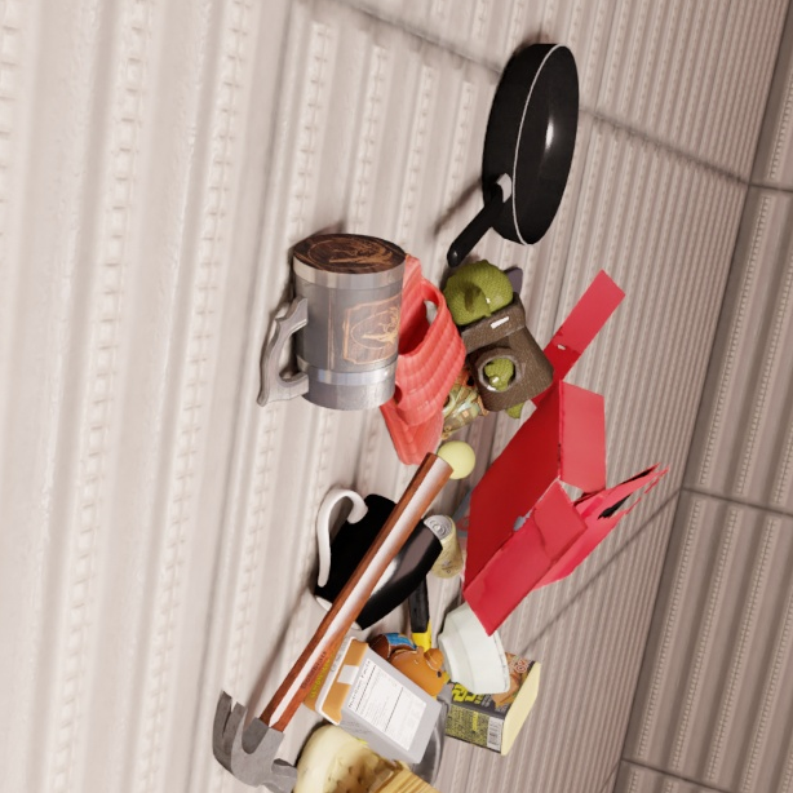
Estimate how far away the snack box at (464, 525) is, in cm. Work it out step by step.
Opposite edges: (450, 574), (527, 515)
Physical size ≈ 10.9 cm
Size in the image = sqrt((527 - 450)^2 + (574 - 515)^2) = 97 px
Focal length ≈ 1190 px
Depth = focal length * physical size / size in the image = 1190 * 10.9 / 97 = 133.7 cm
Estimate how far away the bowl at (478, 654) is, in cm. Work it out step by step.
Opposite edges: (461, 603), (493, 695)
Physical size ≈ 11.4 cm
Size in the image = sqrt((493 - 461)^2 + (695 - 603)^2) = 97 px
Depth = focal length * physical size / size in the image = 1190 * 11.4 / 97 = 139.9 cm
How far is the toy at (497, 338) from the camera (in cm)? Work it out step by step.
Opposite edges: (463, 264), (518, 417)
Physical size ≈ 15.7 cm
Size in the image = sqrt((518 - 463)^2 + (417 - 264)^2) = 163 px
Depth = focal length * physical size / size in the image = 1190 * 15.7 / 163 = 114.6 cm
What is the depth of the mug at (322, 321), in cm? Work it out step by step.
Opposite edges: (331, 233), (331, 409)
Physical size ≈ 12.7 cm
Size in the image = 409 - 233 = 176 px
Depth = focal length * physical size / size in the image = 1190 * 12.7 / 176 = 85.9 cm
